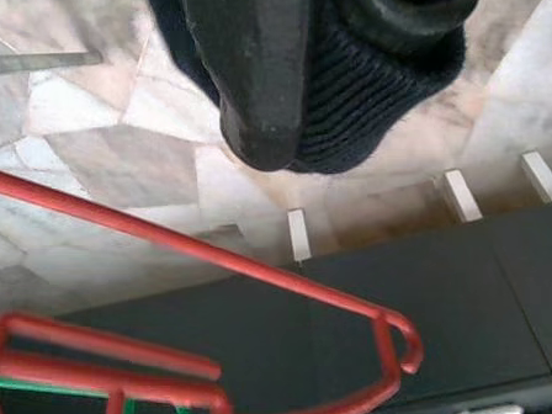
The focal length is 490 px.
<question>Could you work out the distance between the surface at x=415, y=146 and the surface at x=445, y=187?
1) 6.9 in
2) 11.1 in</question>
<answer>1)</answer>
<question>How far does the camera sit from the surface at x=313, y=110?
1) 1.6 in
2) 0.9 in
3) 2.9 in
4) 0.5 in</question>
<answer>3)</answer>
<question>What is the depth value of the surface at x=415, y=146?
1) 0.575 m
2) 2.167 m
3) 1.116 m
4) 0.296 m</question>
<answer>3)</answer>
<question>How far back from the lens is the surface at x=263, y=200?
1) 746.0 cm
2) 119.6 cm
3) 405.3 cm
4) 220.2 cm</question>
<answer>2)</answer>
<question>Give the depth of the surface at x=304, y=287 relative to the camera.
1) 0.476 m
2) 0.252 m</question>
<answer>2)</answer>
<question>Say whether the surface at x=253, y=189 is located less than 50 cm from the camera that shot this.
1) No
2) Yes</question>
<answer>1)</answer>
